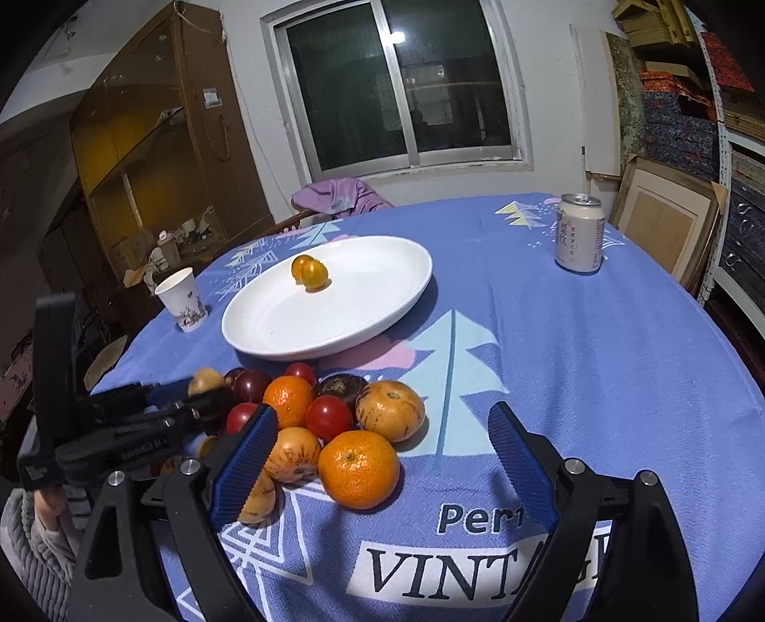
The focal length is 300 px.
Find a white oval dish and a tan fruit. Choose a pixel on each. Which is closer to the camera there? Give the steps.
White oval dish: pixel (378, 275), depth ≈ 37.7 cm
Tan fruit: pixel (388, 409), depth ≈ 17.3 cm
Compare the depths: 17.3 < 37.7
Answer: tan fruit
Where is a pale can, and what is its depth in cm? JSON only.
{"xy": [580, 225], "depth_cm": 26.8}
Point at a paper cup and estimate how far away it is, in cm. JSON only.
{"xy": [179, 294], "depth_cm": 36.0}
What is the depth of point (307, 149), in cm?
135.3
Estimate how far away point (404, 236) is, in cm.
49.2
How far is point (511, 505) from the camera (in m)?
0.135
